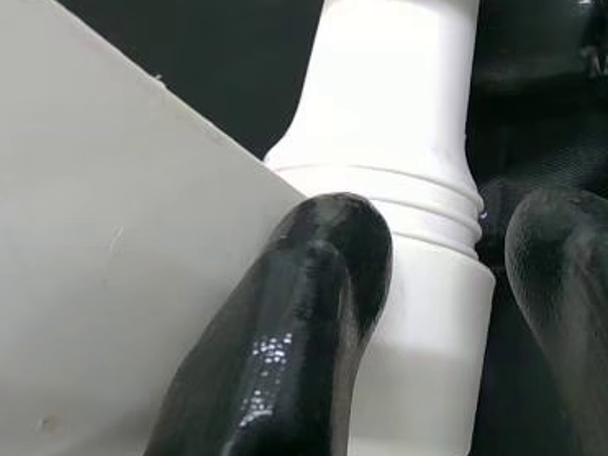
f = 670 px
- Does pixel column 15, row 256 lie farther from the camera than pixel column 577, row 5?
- No
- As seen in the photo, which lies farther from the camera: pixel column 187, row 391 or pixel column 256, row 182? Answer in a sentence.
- Out of pixel column 187, row 391 and pixel column 256, row 182, the one further from the camera is pixel column 256, row 182.
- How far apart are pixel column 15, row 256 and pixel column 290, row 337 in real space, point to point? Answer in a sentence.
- In the real scene, pixel column 15, row 256 and pixel column 290, row 337 are separated by 0.027 metres, point to point.
